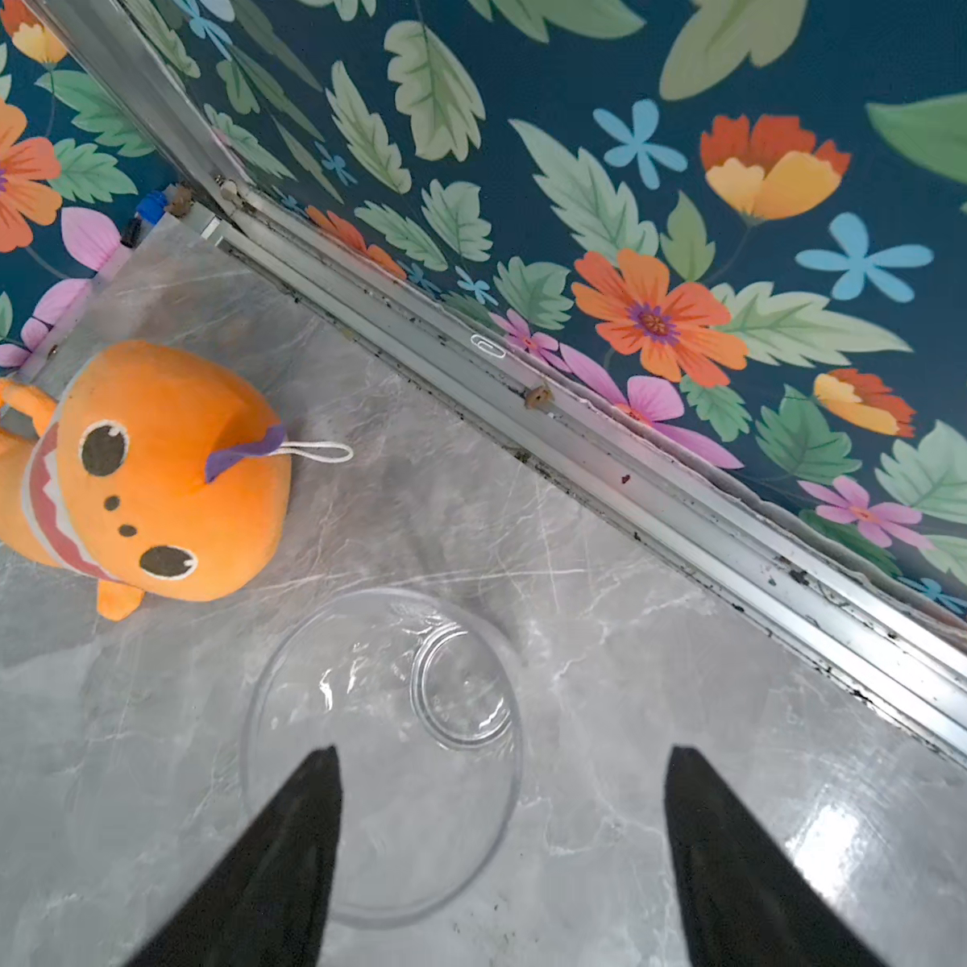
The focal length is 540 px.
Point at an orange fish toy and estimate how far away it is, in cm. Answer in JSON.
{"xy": [149, 485], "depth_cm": 23.6}
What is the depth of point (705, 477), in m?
0.33
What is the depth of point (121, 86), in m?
0.35
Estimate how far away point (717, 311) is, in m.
0.22
